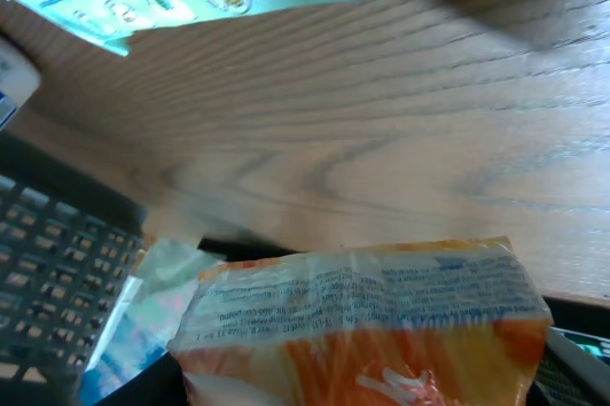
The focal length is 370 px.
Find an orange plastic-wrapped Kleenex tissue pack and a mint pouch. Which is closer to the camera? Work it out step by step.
Orange plastic-wrapped Kleenex tissue pack: pixel (403, 323), depth ≈ 6.6 cm
Mint pouch: pixel (102, 16), depth ≈ 11.0 cm
Depths: 6.6 < 11.0
Closer to the camera: orange plastic-wrapped Kleenex tissue pack
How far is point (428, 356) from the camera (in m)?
0.07
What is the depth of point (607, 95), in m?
0.10
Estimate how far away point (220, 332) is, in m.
0.07
